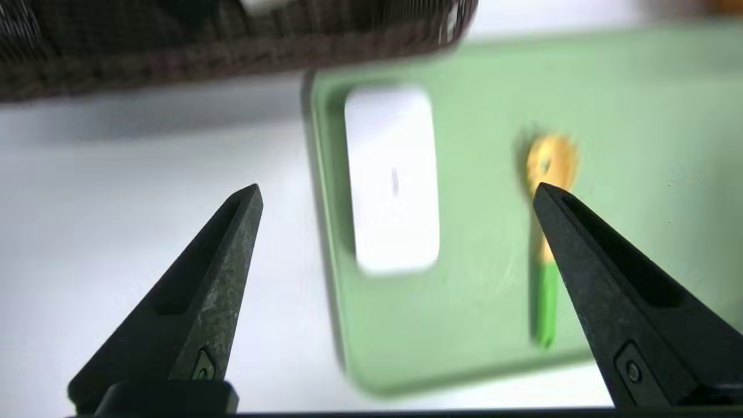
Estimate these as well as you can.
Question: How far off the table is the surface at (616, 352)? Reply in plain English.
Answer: It's 21.8cm up.

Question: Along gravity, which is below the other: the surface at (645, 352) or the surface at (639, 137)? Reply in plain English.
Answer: It's the surface at (639, 137).

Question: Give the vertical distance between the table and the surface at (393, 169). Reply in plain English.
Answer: It's 3.5cm up.

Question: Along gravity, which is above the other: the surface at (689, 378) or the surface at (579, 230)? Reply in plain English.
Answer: The surface at (689, 378) is higher.

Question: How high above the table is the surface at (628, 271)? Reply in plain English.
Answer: It's 21.6cm up.

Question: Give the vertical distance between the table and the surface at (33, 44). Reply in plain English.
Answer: Its height is 2.3cm.

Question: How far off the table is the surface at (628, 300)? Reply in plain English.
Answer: Its height is 22.2cm.

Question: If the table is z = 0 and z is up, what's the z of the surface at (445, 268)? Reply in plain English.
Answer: It's 0.0cm up.

